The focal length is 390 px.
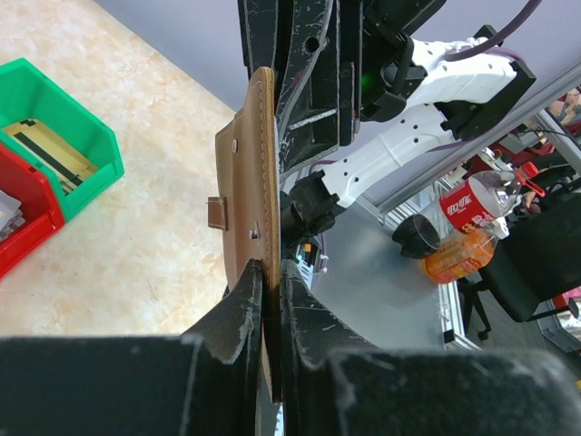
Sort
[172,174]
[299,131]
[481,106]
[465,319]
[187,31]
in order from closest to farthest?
[299,131] < [481,106] < [172,174] < [187,31] < [465,319]

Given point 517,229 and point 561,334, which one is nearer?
point 517,229

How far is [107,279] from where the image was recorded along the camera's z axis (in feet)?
1.574

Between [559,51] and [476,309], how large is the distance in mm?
2304

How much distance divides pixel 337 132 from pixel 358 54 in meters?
0.048

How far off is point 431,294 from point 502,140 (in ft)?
1.477

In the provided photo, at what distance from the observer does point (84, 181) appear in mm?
478

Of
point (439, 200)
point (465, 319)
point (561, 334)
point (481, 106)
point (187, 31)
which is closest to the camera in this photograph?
point (481, 106)

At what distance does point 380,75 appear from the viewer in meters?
0.333

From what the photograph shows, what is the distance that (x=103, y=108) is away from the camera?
62.0 cm

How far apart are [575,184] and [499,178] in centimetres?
372.3

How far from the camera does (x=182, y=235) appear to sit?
590 mm

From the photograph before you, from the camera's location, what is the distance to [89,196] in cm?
48.4

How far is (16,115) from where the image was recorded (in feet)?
1.651

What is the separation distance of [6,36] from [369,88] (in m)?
0.574

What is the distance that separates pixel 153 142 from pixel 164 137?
0.029 m

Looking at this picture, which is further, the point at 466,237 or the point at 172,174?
the point at 466,237

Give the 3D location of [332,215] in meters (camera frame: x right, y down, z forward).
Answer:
(0.067, -0.004, 0.635)

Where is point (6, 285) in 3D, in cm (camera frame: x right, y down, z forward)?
(-30.6, 7.3, 40.4)

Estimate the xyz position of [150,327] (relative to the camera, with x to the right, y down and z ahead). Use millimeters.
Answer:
(-177, 138, 484)

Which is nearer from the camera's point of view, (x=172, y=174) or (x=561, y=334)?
(x=172, y=174)

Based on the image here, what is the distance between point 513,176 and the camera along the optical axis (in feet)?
2.676

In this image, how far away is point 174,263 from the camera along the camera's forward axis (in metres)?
0.555
